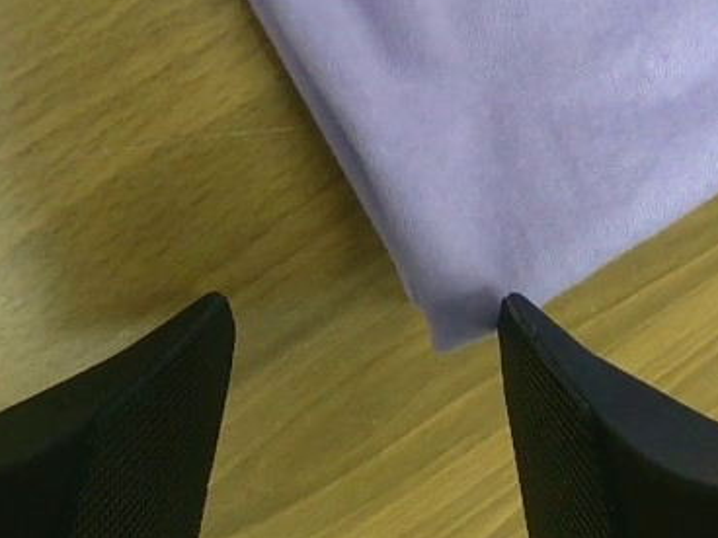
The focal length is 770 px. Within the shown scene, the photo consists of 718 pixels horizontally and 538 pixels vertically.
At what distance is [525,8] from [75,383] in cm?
9.6

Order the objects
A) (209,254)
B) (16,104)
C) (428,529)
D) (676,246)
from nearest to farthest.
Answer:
1. (16,104)
2. (209,254)
3. (676,246)
4. (428,529)

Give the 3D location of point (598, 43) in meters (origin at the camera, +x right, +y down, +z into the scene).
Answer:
(0.044, -0.042, 0.137)

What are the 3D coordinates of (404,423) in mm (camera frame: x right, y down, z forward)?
(11, 38, 190)

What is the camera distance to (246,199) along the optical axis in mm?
150

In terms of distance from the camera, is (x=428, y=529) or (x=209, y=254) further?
(x=428, y=529)

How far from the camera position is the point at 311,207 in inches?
6.08

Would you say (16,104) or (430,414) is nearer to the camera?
(16,104)

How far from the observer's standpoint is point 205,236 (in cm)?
15.1

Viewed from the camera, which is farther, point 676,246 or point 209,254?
point 676,246

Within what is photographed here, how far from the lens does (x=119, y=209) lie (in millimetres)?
143

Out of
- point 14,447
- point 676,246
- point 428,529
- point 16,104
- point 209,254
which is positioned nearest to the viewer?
point 14,447

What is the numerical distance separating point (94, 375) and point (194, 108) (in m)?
0.055

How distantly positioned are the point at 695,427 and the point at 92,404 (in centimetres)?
6.9

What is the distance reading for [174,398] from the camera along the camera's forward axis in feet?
0.367

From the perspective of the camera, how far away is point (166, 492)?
0.109 meters

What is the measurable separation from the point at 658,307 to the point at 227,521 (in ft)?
0.396

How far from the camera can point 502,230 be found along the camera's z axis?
5.84 inches

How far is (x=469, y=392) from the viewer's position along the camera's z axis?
19.2 cm

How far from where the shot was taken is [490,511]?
0.216 metres

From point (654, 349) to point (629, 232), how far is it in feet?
0.213

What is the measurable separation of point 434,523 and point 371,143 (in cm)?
12.0

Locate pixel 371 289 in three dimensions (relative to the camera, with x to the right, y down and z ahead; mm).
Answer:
(3, 4, 168)
